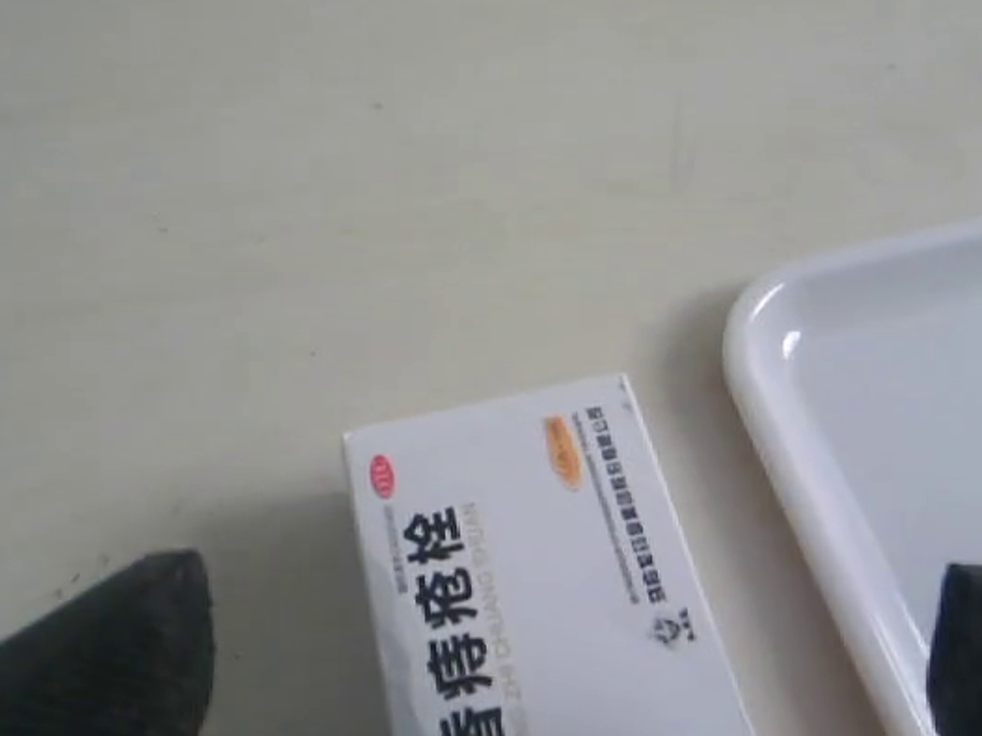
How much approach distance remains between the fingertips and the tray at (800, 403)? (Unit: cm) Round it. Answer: 11 centimetres
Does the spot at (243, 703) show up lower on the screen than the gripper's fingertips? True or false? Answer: true
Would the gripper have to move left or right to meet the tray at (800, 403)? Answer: right
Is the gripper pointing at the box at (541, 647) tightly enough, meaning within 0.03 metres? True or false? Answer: true
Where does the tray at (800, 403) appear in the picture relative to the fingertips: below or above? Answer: above
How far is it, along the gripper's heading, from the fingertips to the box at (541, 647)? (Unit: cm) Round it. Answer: 2 centimetres
